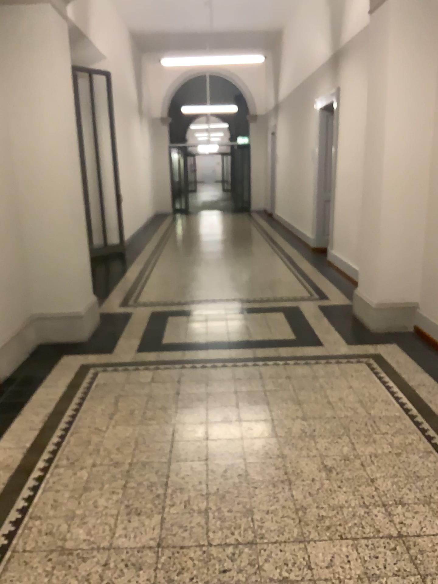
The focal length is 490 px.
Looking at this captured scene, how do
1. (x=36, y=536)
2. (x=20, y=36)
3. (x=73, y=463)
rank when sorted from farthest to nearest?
(x=20, y=36) → (x=73, y=463) → (x=36, y=536)

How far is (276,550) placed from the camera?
2.00 meters

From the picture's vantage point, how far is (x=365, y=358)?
391 centimetres

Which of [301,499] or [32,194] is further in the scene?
[32,194]

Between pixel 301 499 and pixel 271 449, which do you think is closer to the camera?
pixel 301 499

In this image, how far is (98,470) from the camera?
254 centimetres

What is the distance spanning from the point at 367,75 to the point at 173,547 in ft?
13.5

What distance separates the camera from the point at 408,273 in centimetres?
437

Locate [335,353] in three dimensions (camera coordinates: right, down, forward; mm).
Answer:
(954, 553, 4008)

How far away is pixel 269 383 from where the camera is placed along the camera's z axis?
3.53 metres

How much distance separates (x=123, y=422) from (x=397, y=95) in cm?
337

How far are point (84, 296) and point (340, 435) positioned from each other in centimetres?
280

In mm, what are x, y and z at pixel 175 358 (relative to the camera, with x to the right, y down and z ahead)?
(-349, 597, 4051)

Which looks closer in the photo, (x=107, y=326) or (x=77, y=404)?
(x=77, y=404)

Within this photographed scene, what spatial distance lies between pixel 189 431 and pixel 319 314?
2.43 metres

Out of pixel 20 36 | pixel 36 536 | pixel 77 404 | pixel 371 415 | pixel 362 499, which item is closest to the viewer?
pixel 36 536

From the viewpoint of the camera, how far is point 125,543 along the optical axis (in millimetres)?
2049

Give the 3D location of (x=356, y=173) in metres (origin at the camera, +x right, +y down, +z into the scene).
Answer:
(1.37, -1.12, 4.91)

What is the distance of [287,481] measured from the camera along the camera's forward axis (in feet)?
7.93

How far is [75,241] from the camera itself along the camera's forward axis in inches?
177

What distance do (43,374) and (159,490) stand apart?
177cm

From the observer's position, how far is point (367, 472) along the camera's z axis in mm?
2469

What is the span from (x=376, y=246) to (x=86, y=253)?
8.86 feet
